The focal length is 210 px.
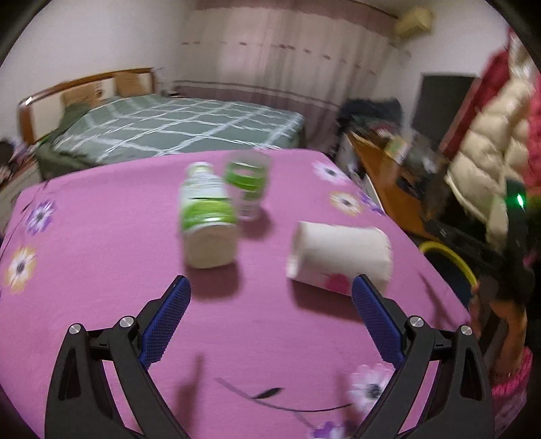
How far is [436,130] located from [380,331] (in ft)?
5.04

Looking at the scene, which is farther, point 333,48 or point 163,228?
point 333,48

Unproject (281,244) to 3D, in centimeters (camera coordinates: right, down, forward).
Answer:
(1.4, 2.4, 22.1)

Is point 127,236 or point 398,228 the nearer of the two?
point 127,236

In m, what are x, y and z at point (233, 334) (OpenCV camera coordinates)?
(-0.026, 0.084, 0.138)

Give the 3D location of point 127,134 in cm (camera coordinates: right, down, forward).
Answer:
(-79.5, -49.4, 90.4)

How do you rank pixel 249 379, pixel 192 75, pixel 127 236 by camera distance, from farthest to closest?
1. pixel 192 75
2. pixel 127 236
3. pixel 249 379

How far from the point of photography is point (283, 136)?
3.625ft

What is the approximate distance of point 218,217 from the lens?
0.512 ft

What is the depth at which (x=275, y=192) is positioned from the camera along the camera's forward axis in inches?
11.63

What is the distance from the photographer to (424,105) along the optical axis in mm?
1086

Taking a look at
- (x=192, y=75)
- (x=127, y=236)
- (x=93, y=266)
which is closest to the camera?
(x=93, y=266)

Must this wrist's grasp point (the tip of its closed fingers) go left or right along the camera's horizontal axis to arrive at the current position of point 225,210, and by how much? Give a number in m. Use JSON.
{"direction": "left", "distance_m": 0.035}

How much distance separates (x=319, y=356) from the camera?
0.13 meters

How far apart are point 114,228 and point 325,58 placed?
2.99m

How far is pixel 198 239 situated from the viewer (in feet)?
0.51

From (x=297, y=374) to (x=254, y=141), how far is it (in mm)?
960

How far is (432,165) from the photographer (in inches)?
43.50

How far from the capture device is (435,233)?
0.19 m

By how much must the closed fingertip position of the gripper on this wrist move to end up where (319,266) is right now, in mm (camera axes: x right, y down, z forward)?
(39, 0, 25)

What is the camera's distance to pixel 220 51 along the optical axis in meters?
2.17

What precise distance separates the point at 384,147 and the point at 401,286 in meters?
1.78

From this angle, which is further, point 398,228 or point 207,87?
point 207,87

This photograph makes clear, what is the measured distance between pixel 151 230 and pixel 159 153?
0.68 metres

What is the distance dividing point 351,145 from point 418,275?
1.57 m

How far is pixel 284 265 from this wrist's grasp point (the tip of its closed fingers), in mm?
72

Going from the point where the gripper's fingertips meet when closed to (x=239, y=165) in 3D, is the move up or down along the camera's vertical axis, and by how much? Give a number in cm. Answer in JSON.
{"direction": "up", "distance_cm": 9.5}
